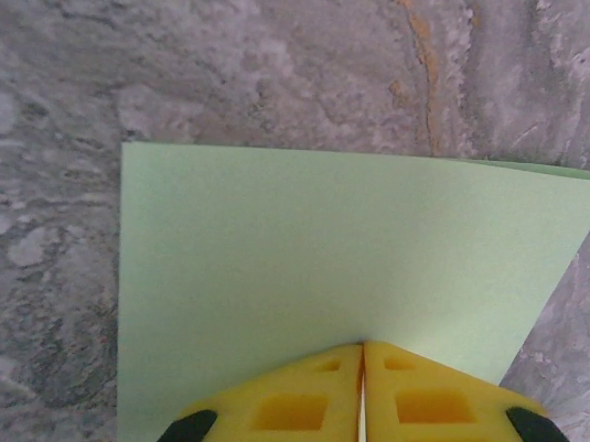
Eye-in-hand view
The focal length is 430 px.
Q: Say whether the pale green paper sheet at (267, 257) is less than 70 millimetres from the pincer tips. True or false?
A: true
